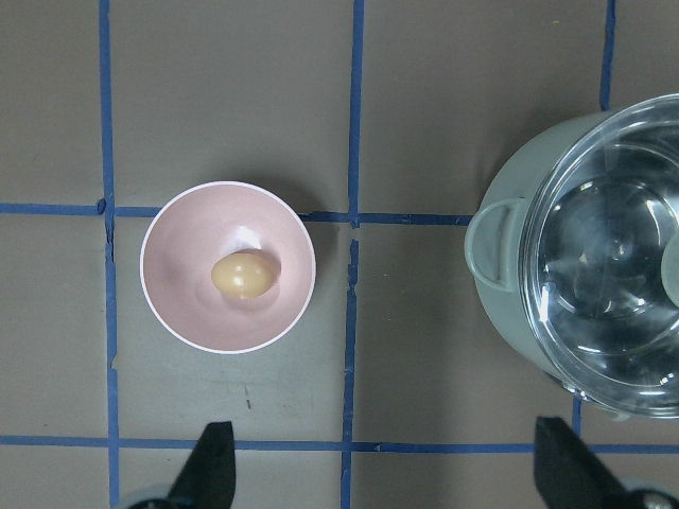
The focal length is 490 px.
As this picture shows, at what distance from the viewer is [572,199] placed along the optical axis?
17.49 inches

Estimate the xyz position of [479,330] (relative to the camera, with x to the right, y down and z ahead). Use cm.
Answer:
(13.9, 7.5, 50.1)

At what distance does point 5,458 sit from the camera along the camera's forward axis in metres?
0.502

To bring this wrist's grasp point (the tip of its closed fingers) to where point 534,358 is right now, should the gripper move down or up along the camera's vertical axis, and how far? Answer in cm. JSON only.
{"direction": "down", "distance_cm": 2.7}

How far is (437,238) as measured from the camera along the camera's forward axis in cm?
49.0

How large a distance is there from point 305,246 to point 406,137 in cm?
15.3

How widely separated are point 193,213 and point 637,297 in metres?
0.415

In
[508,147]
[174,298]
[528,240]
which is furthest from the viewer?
[508,147]

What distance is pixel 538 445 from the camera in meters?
0.143

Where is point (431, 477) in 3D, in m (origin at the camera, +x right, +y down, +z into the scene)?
(0.093, 0.232, 0.516)

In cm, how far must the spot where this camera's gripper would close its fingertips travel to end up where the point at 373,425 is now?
36.8

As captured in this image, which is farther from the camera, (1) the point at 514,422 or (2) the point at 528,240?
(1) the point at 514,422

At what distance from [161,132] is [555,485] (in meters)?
0.451

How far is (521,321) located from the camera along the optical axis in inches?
14.70

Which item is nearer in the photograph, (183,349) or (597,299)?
(597,299)

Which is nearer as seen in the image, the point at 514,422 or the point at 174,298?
the point at 174,298

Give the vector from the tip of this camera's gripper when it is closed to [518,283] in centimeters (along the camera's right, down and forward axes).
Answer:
(11.7, -3.7, 20.1)

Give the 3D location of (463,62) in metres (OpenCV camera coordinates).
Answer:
(0.116, -0.187, 0.474)

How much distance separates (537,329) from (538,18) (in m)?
0.307

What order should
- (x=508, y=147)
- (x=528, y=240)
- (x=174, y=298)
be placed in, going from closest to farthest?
(x=528, y=240)
(x=174, y=298)
(x=508, y=147)

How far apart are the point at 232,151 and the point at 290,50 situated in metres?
0.110

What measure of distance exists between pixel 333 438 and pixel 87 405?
253 millimetres

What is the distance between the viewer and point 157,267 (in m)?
0.438

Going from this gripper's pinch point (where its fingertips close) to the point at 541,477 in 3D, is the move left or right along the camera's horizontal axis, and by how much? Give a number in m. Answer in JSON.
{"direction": "right", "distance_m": 0.045}

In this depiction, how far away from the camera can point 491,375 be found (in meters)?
0.506

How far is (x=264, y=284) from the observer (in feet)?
1.495

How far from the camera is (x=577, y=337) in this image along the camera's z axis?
1.474 feet
